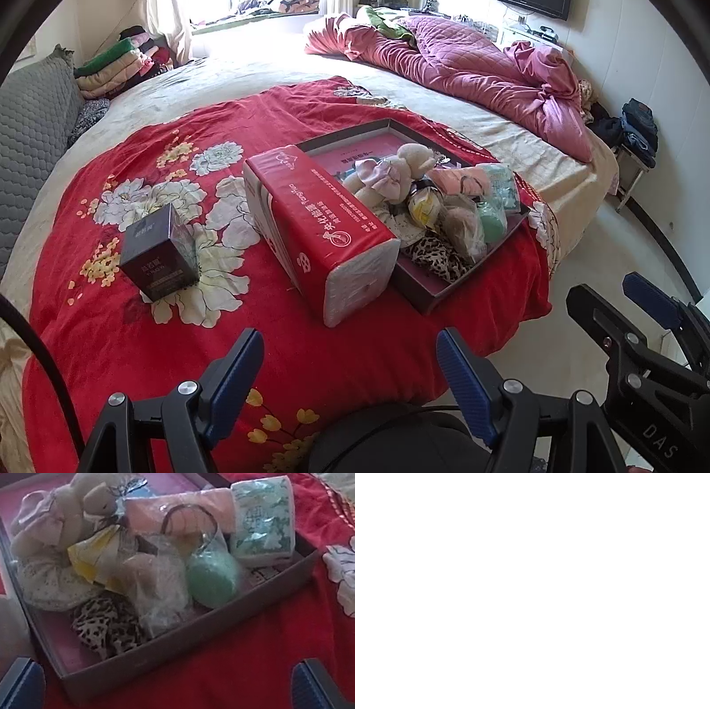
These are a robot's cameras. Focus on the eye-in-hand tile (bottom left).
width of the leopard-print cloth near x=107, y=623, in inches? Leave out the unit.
1.7

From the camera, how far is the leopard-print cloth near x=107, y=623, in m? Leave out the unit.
0.277

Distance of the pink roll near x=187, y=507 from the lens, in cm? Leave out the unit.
32.4

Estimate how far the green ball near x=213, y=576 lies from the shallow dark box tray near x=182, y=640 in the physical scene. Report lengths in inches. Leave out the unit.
2.0

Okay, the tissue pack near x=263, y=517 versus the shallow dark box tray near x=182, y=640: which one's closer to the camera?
shallow dark box tray

